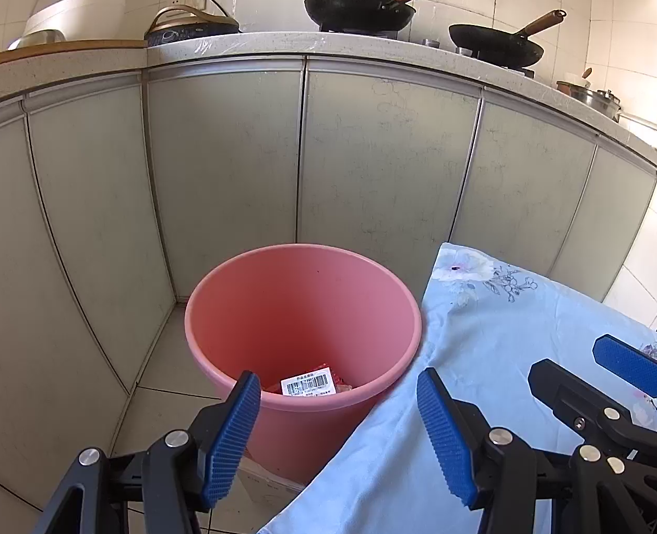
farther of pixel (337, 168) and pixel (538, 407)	pixel (337, 168)
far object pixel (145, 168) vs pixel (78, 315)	pixel (145, 168)
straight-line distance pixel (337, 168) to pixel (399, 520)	68cm
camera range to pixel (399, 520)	15cm
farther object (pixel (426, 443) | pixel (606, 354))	pixel (426, 443)
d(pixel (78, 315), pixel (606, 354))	70cm
